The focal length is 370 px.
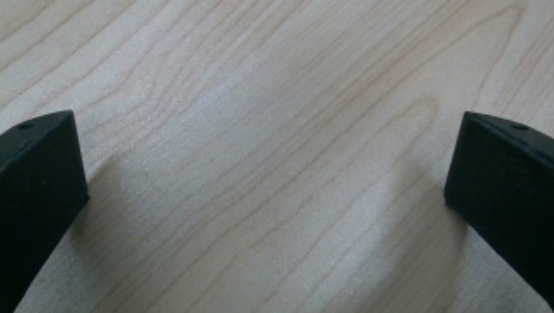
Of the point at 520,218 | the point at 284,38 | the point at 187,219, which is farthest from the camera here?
the point at 284,38

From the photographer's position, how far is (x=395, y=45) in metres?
0.119

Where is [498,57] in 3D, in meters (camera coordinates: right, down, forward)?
(0.069, -0.031, 0.122)

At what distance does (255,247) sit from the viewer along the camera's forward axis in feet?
0.311

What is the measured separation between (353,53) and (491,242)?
64 millimetres

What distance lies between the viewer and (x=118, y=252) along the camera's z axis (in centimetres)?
9.0

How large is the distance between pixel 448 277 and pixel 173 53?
3.82 inches

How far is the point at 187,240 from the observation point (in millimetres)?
93

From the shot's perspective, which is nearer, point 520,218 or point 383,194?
point 520,218

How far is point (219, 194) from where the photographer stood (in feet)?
0.321

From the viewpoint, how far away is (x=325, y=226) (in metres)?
0.099

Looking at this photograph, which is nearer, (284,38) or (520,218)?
(520,218)

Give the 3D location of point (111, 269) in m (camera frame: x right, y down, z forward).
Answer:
(-0.041, 0.028, 0.089)

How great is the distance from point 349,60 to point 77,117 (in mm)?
82

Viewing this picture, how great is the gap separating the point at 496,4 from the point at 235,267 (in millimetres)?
121

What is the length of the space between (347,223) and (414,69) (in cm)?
5.3

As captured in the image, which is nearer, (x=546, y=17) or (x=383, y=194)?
(x=383, y=194)

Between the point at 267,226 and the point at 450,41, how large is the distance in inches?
3.27

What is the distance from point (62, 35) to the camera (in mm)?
106

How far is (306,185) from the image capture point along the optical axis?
0.102m

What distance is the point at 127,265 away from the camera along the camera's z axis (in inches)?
3.53

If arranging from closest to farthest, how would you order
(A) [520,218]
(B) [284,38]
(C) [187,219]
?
1. (A) [520,218]
2. (C) [187,219]
3. (B) [284,38]

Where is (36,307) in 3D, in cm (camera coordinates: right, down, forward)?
(-5.7, 3.6, 8.4)
